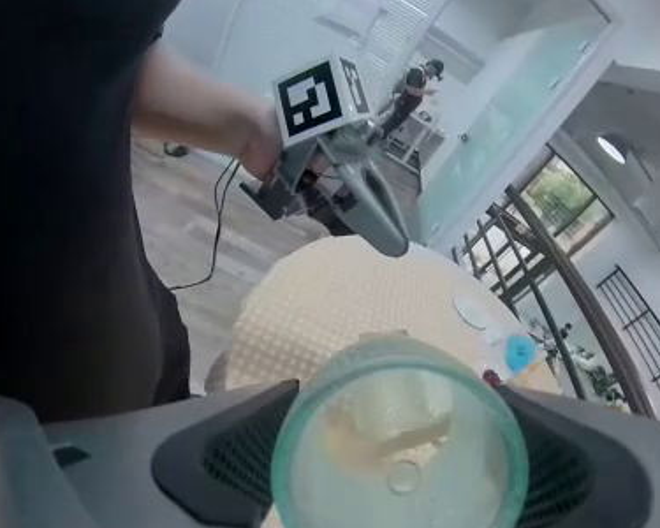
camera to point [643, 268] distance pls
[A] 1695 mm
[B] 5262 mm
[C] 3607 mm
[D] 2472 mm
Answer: C
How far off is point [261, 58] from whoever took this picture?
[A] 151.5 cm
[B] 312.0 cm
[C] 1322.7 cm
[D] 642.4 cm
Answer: A
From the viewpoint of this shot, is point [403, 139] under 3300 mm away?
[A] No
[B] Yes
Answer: A
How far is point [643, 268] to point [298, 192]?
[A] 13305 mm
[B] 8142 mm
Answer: B
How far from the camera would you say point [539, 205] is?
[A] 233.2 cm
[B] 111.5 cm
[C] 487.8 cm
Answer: C
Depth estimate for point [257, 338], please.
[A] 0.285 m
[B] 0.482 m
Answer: B
